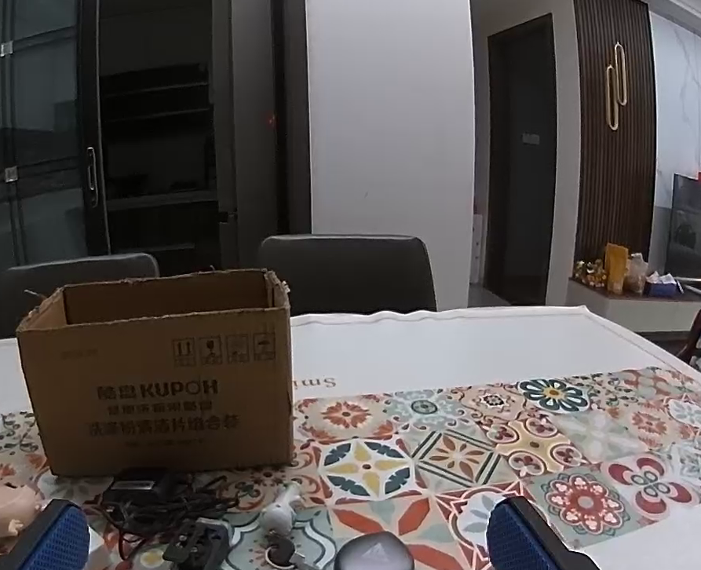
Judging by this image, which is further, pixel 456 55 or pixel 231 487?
pixel 456 55

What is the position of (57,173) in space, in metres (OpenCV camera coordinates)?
(-1.026, -0.445, 1.484)

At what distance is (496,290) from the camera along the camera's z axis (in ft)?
12.534

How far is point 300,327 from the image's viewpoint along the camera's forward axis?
0.776 m

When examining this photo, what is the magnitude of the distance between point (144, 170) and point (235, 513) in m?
2.400

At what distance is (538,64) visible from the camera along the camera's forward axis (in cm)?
293.2

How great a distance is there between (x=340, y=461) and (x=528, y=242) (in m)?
3.246

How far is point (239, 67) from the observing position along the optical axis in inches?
64.93

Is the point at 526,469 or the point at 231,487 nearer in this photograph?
the point at 231,487

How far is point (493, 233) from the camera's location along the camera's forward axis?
12.522 feet

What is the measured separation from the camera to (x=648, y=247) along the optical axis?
282.9 centimetres

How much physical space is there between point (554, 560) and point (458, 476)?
1.161 ft

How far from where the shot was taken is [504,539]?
9.7cm

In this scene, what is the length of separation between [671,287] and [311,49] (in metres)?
2.450

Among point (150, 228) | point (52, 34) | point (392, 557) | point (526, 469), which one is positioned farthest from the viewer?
point (150, 228)

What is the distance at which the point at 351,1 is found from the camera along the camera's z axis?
145.9 centimetres

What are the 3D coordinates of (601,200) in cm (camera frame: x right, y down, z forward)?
(155.7, -56.8, 268.8)

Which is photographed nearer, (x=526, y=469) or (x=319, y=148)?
(x=526, y=469)

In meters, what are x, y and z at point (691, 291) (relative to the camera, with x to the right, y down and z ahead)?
(2.280, -0.063, 2.639)

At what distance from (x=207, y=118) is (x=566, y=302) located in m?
2.348

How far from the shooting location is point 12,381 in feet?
1.805

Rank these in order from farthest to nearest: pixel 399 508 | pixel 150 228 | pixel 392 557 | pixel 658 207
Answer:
pixel 658 207 → pixel 150 228 → pixel 399 508 → pixel 392 557

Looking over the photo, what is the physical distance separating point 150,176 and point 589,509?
2.515 meters
